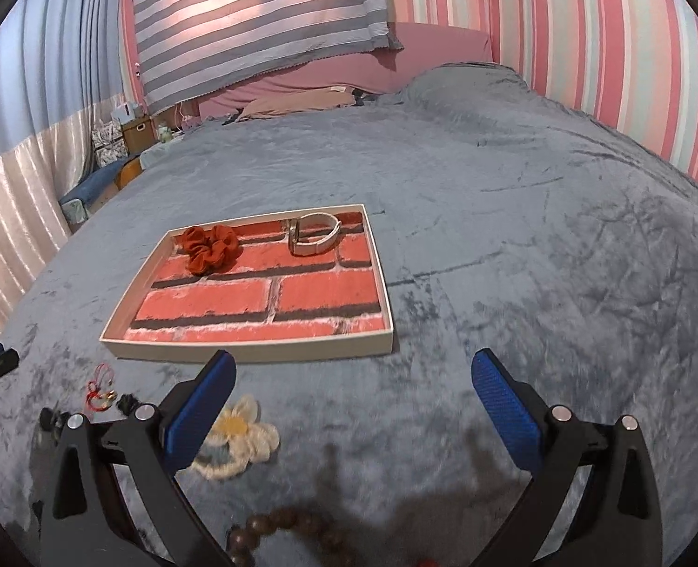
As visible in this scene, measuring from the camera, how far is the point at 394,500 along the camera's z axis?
0.544 ft

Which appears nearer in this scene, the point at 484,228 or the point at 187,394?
the point at 187,394

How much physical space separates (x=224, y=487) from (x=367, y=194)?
19.20 inches

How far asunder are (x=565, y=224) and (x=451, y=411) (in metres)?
0.341

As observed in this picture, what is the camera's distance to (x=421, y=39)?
127.6 centimetres

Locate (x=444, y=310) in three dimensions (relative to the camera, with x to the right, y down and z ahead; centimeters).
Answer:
(10.1, 2.9, 29.5)

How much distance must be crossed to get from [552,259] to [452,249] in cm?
14.6

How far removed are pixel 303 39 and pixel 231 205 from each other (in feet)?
4.904

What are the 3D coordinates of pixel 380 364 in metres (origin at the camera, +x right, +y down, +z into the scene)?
(0.029, 0.075, 0.256)

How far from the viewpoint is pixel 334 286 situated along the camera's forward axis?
1.100 ft

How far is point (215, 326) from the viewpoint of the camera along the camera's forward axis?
0.298 metres

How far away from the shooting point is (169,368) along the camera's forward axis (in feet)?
0.836

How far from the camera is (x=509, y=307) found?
281 millimetres

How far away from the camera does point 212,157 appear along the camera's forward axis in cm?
82.9

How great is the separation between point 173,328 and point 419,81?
5.313 feet

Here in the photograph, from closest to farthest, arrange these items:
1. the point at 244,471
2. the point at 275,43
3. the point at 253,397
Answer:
the point at 244,471
the point at 253,397
the point at 275,43

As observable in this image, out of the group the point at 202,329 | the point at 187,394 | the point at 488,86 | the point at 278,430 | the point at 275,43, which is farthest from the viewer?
the point at 275,43

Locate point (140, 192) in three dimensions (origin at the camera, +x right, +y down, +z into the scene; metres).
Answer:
(-0.651, -0.274, 0.689)

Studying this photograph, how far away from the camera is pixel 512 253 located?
346mm

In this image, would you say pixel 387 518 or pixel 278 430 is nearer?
pixel 387 518

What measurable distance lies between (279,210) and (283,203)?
27 mm

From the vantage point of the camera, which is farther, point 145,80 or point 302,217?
point 145,80

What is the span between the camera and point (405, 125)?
0.915 meters
